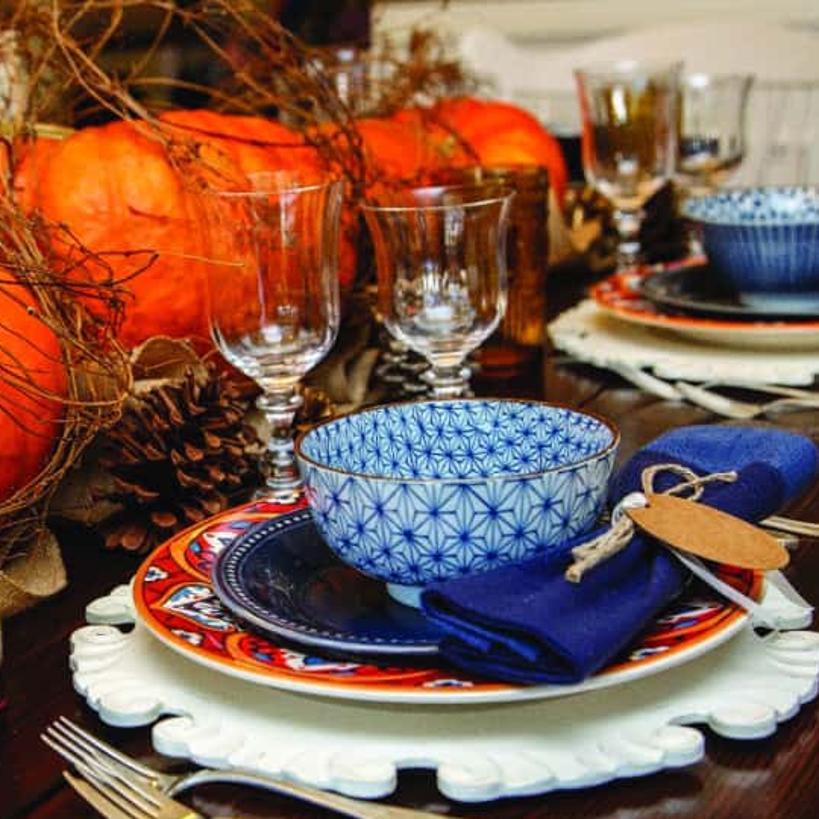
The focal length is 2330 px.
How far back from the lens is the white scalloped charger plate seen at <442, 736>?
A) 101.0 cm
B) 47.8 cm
A
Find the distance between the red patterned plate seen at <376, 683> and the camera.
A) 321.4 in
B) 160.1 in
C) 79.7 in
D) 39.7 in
D
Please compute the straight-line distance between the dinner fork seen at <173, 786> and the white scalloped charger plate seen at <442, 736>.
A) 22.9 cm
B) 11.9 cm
B
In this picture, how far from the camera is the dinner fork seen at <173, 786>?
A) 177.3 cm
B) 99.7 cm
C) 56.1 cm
B
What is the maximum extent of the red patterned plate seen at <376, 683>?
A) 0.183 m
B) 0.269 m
B
